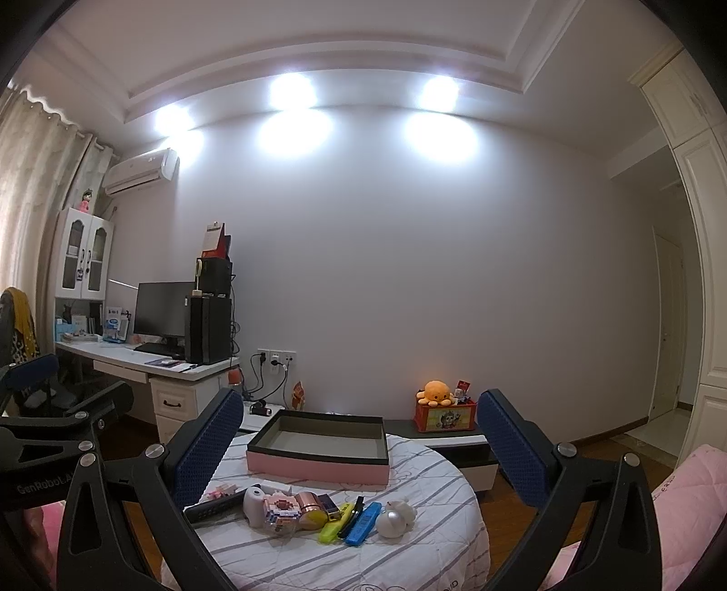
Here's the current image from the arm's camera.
distance camera to the orange plush at 435,393: 143.1 cm.
range to the blue marker at 363,522: 33.2 cm.
the pink block toy at 284,511 range from camera: 30.2 cm.
the black remote at 218,505 range from camera: 30.4 cm.
distance the white gadget at 255,505 to the blue marker at 363,522: 16.2 cm.
Euclidean the copper case at 309,505–the black remote at 218,505: 13.9 cm.
distance camera to the surface at 484,147: 165.2 cm.
range to the white round toy at 395,520: 31.3 cm.
